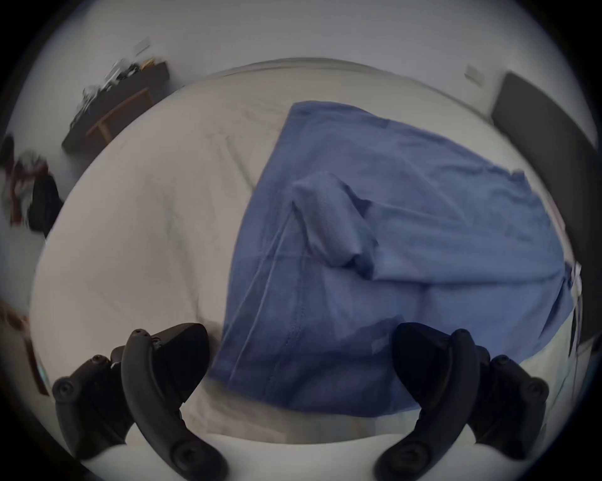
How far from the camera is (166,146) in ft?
0.529

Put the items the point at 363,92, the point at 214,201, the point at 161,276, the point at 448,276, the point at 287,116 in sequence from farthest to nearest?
the point at 363,92 → the point at 287,116 → the point at 448,276 → the point at 214,201 → the point at 161,276

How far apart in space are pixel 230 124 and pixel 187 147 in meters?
0.056

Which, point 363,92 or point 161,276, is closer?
point 161,276

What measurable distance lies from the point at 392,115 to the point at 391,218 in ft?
0.496

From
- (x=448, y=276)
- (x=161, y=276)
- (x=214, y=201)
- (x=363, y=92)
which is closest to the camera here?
(x=161, y=276)

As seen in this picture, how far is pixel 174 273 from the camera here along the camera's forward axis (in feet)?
0.283

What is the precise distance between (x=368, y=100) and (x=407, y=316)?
0.958ft

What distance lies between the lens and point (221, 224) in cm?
10.1

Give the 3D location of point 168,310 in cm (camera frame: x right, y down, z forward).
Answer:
(-7.5, 3.9, 7.8)

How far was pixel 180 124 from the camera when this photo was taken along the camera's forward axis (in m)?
0.192

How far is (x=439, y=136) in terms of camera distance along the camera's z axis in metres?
0.162

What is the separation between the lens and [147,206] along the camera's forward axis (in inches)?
4.43

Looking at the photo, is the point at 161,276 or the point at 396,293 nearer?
the point at 161,276

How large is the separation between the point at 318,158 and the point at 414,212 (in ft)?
0.374

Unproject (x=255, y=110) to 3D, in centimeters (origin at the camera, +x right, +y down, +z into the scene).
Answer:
(-5.9, -16.8, 18.3)

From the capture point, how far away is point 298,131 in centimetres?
15.1

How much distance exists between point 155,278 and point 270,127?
166 mm

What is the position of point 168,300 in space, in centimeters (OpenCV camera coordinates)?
(-7.6, 3.4, 7.9)

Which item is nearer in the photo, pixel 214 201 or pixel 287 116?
pixel 214 201

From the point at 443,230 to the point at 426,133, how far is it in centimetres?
12.5

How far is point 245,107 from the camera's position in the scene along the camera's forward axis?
0.191 m

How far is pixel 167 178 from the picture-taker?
128 millimetres
